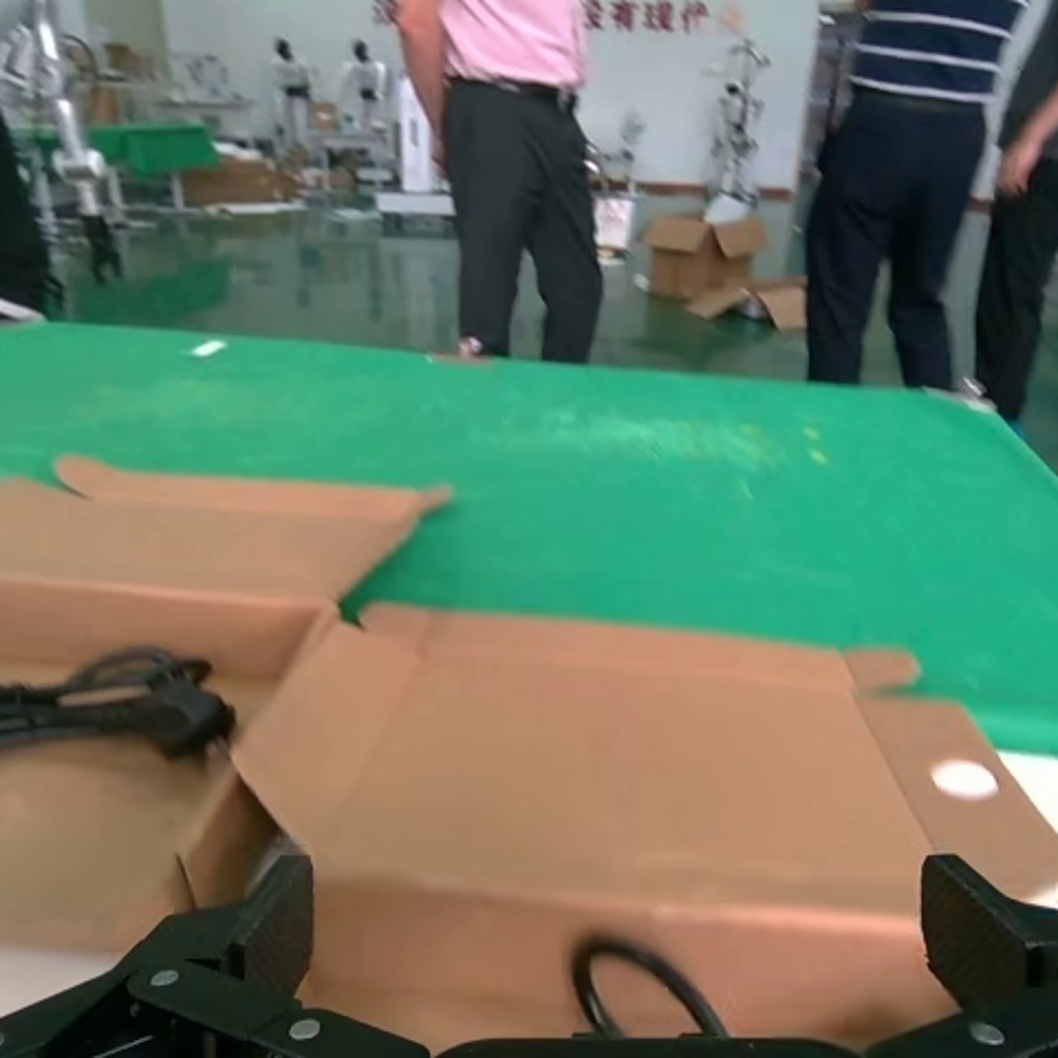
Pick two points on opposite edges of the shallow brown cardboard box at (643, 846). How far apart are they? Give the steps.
True span ≈ 28.6 cm
Edges: (273, 814), (1055, 883)
Span in the image = sqrt((1055 - 273)^2 + (883 - 814)^2) = 785 px
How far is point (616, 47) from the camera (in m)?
5.95
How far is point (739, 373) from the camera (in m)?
2.91
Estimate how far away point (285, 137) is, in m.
5.99
